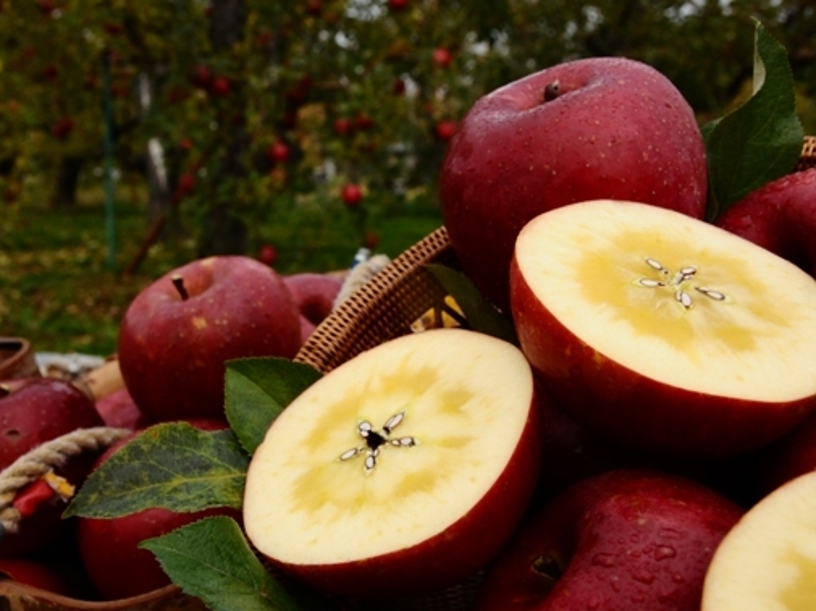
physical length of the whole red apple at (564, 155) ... 83 mm.
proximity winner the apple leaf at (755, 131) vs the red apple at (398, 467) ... The red apple.
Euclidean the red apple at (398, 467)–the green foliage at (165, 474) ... 84 mm.
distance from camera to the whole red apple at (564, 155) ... 427 mm.
